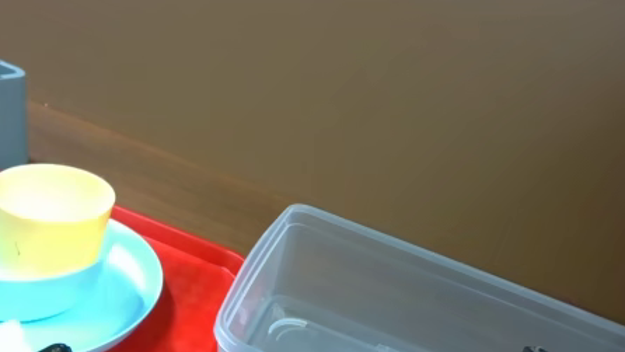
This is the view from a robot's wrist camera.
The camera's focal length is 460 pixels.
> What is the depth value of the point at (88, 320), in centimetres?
31.3 centimetres.
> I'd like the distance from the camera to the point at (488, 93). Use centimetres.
54.9 centimetres.
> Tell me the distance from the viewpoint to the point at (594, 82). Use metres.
0.523 metres.
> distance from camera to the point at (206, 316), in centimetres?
36.2 centimetres.
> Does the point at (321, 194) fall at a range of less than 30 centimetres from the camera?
Nope.
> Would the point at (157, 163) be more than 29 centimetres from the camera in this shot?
Yep.
